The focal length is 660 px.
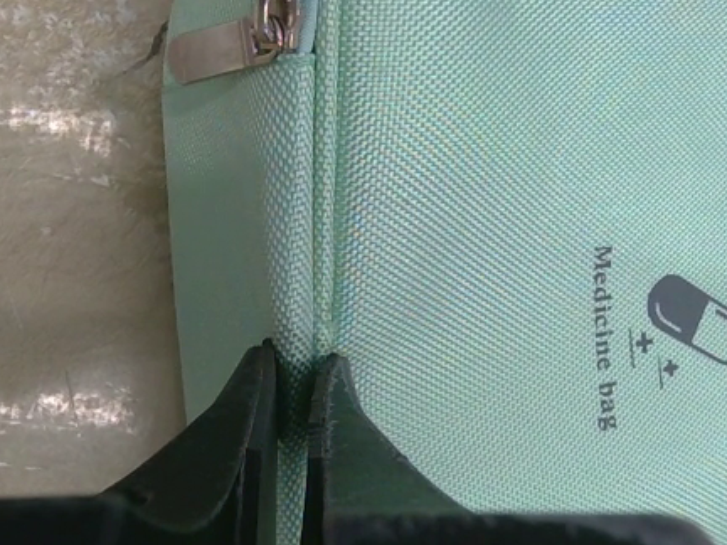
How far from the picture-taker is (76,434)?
0.195 m

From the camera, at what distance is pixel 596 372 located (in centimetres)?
18.0

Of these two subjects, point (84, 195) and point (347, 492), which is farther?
point (84, 195)

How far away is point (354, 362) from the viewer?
14.3 cm

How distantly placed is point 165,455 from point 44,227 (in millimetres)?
121

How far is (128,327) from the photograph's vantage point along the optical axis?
0.199 metres

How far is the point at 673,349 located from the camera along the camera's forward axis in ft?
0.640

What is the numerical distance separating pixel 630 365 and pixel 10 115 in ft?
0.607

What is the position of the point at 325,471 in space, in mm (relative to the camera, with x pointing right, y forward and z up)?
(-5, 82, -25)

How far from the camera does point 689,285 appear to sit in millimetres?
196

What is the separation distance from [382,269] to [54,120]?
0.107 m

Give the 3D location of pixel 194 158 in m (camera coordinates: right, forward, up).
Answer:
(-0.042, 0.159, 0.028)

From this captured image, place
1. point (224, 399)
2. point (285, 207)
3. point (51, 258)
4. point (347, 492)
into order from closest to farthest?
point (347, 492) → point (224, 399) → point (285, 207) → point (51, 258)

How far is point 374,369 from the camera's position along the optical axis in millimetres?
146

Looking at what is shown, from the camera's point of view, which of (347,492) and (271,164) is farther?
(271,164)

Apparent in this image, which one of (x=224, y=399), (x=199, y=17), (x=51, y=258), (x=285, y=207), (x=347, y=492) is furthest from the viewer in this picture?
(x=51, y=258)

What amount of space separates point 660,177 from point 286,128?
11.3 centimetres

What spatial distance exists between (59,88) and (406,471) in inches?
6.02

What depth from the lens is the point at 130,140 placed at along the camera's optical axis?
0.628 feet

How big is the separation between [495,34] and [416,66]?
0.023 m

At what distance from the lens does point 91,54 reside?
0.182 meters

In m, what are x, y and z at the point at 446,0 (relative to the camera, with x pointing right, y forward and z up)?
(0.018, 0.141, 0.059)

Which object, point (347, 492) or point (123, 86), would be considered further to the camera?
point (123, 86)
